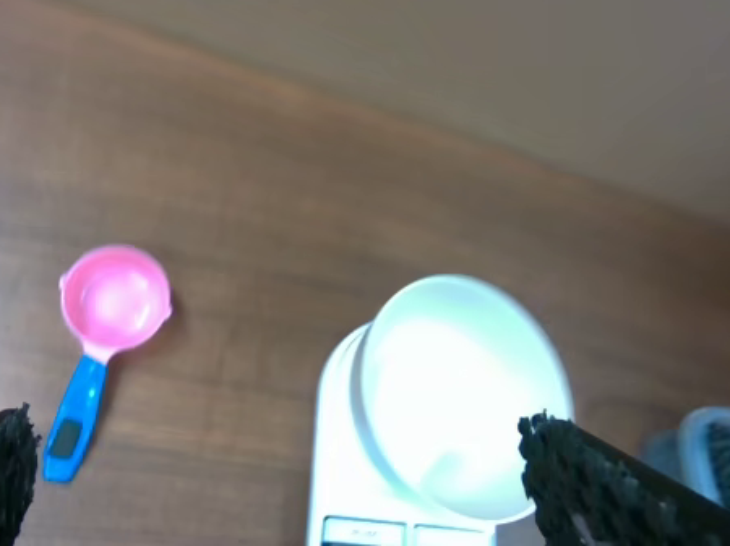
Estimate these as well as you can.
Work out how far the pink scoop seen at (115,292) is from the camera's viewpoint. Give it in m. 0.400 m
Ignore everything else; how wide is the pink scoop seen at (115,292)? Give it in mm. 75 mm
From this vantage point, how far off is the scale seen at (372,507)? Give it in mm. 384 mm
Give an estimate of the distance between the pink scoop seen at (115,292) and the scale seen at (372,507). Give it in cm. 24.9 cm
